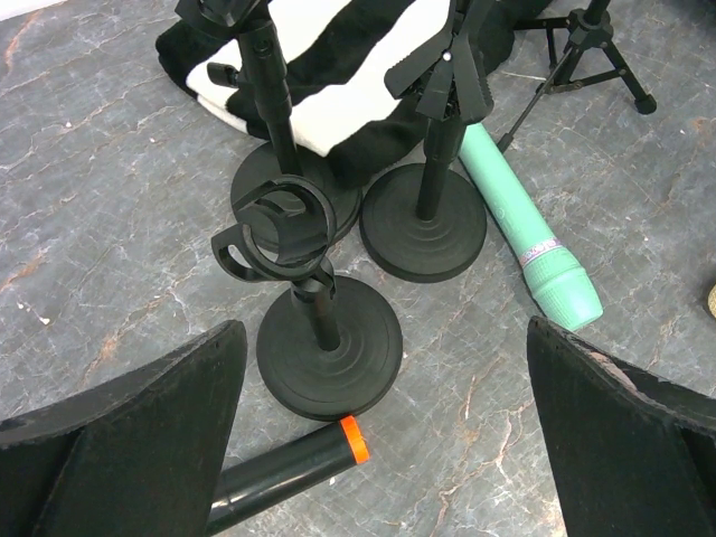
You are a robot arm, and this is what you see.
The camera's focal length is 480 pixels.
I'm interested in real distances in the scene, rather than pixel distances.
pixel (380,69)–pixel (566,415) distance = 399 millimeters.
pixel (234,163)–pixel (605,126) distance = 357 millimeters.
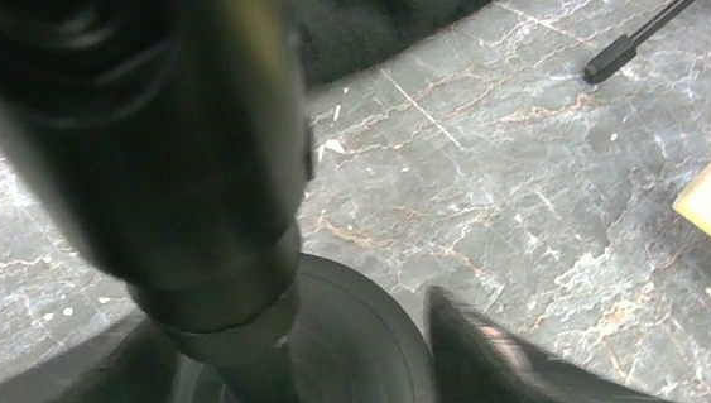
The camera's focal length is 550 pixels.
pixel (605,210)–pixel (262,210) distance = 199 millimeters.
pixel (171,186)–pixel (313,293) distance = 138 millimeters.
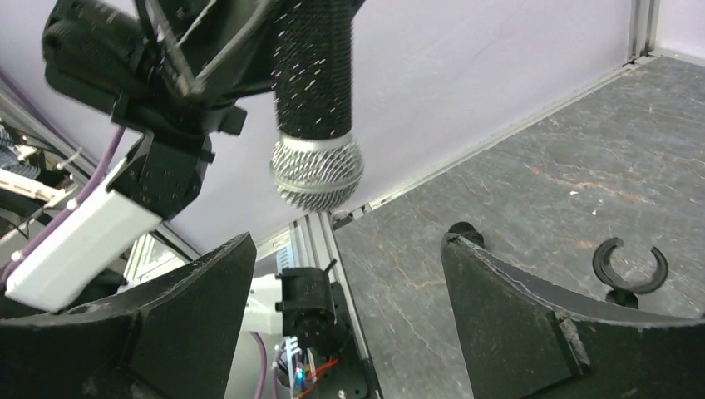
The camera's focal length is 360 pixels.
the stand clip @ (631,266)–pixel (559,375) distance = 488 millimeters.
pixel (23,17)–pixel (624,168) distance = 879 millimeters.
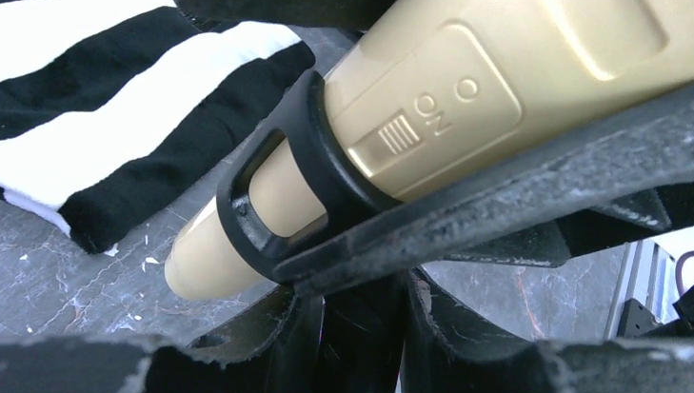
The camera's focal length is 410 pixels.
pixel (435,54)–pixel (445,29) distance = 4 millimeters.
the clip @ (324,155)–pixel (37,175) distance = 251 millimeters.
